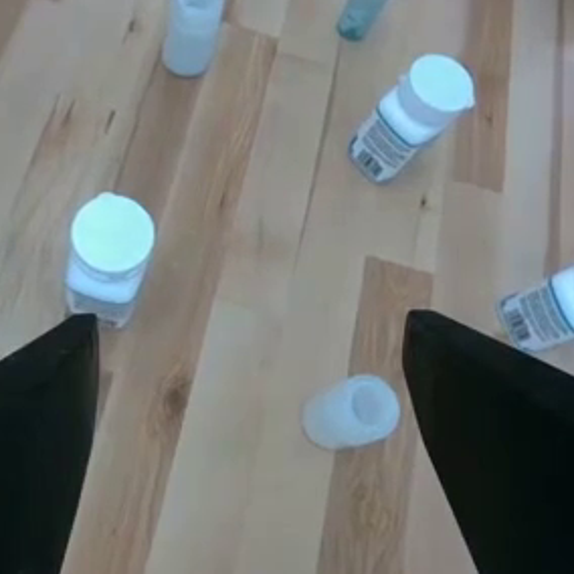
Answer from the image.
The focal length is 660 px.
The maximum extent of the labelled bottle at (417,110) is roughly 0.090 m.
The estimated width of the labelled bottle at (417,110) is 0.038 m.
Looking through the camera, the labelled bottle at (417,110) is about 0.373 m away.
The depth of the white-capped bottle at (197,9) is 0.396 m.
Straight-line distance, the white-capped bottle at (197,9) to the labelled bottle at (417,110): 0.143 m.
